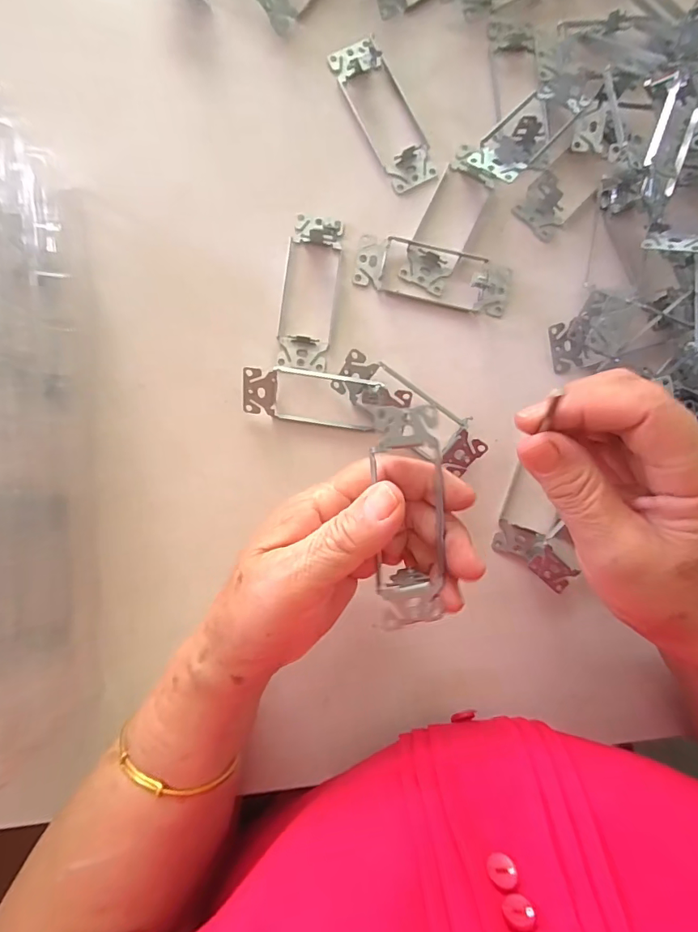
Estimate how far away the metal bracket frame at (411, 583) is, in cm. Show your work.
Edge pixels: (403, 408), (413, 625)
True span ≈ 10.8 cm
Span in pixels = sqrt((413 - 403)^2 + (625 - 408)^2) = 217 px
Focal length ≈ 460 px
Distance = focal length * true span / span in pixels = 460 * 10.8 / 217 = 22.9 cm
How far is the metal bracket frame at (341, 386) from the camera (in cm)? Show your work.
Edge pixels: (243, 397), (413, 397)
True span ≈ 11.3 cm
Span in pixels = 413 - 243 = 170 px
Distance = focal length * true span / span in pixels = 460 * 11.3 / 170 = 30.6 cm
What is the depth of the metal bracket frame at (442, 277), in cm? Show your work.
Edge pixels: (356, 256), (509, 293)
True span ≈ 10.6 cm
Span in pixels = sqrt((509 - 356)^2 + (293 - 256)^2) = 157 px
Distance = focal length * true span / span in pixels = 460 * 10.6 / 157 = 31.1 cm
